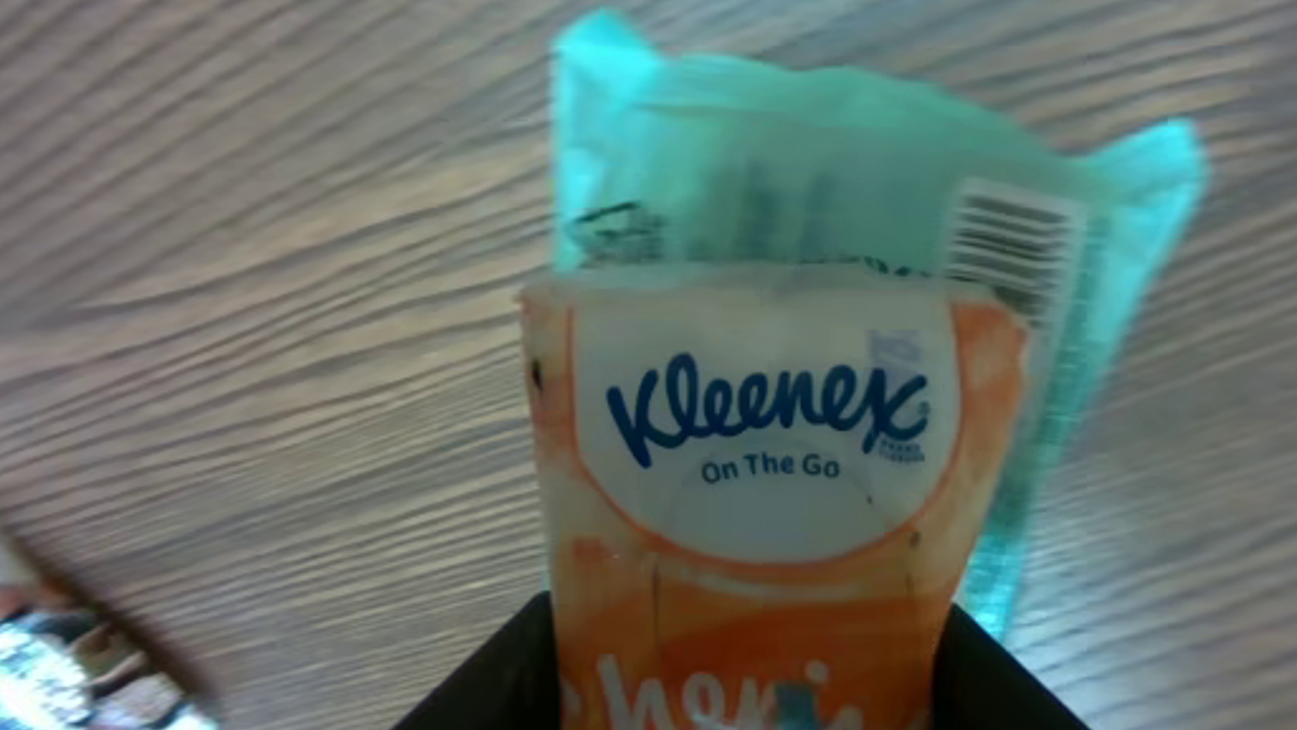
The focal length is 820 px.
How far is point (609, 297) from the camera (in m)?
0.081
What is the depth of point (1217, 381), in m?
0.204
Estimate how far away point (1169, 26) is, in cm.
18.2
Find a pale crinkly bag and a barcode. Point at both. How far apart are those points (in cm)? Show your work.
Pale crinkly bag: pixel (776, 404), depth ≈ 7.7 cm
Barcode: pixel (1012, 224), depth ≈ 10.1 cm
Offset across the image ≈ 3.6 cm
Depth offset = 10.1 - 7.7 = 2.4 cm
Total distance = √(offset across the image² + depth offset²) = √(3.6² + 2.4²) = 4.3 cm
